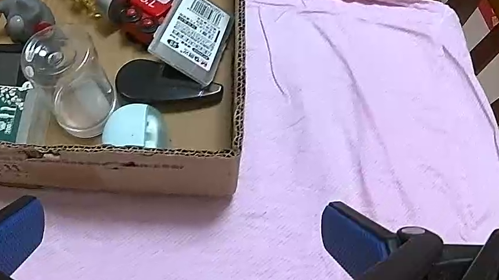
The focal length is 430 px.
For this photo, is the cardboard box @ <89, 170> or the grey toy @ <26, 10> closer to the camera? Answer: cardboard box
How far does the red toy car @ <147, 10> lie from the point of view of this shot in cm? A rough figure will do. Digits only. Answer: 37
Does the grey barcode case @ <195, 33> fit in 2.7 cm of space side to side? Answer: Nope
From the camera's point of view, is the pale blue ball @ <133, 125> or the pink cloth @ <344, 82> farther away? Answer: pink cloth
